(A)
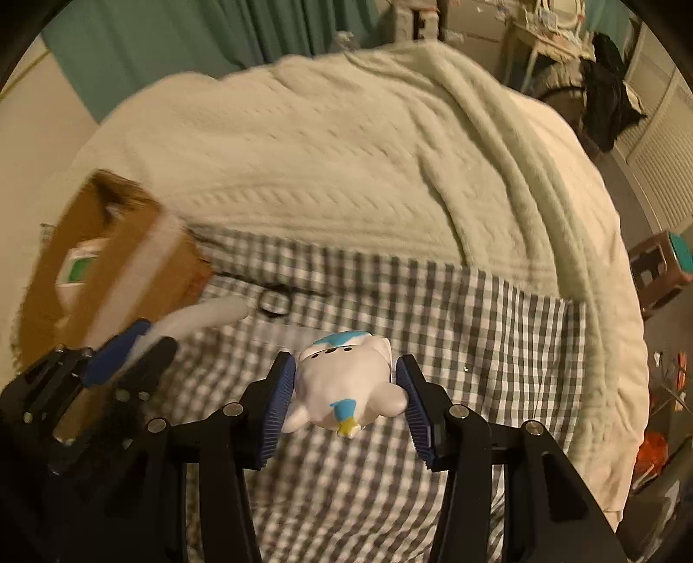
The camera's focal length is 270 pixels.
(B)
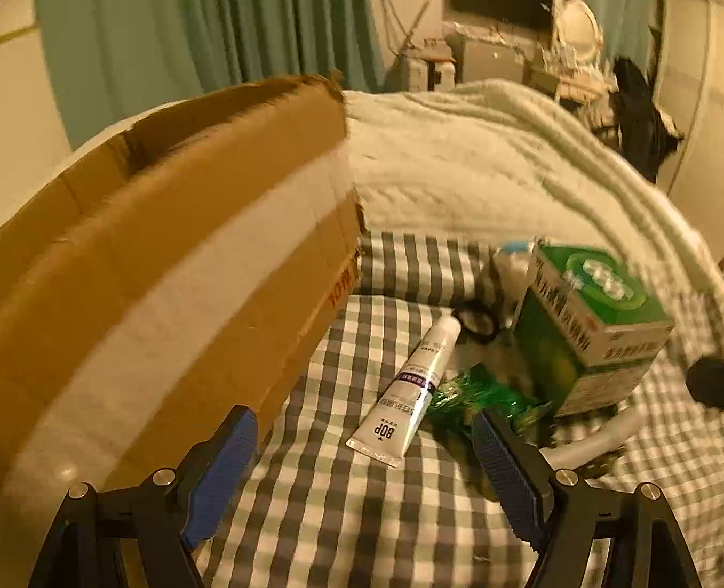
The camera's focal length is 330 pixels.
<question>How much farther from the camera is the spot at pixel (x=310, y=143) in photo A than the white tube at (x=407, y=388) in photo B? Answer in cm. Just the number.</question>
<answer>13.7</answer>
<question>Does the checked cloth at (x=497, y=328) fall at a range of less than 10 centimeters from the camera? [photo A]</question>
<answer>nope</answer>
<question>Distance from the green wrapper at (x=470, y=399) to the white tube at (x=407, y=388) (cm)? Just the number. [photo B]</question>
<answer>3.9</answer>
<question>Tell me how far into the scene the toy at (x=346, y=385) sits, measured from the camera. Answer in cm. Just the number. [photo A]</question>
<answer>9.7</answer>
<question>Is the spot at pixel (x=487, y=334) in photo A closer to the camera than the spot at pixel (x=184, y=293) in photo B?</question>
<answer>nope</answer>
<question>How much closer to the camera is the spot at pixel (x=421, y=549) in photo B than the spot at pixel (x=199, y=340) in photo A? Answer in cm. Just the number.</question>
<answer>13.5</answer>
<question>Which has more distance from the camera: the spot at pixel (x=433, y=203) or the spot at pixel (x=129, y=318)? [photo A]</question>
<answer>spot at pixel (x=433, y=203)</answer>
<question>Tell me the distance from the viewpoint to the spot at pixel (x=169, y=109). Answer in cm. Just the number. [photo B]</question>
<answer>19.9</answer>
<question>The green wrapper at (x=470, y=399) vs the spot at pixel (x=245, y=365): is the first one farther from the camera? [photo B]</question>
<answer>yep</answer>
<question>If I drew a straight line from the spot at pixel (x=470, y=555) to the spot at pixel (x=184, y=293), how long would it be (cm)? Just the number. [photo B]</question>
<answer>16.3</answer>
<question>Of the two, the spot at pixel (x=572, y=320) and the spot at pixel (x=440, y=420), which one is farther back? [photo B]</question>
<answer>spot at pixel (x=440, y=420)</answer>
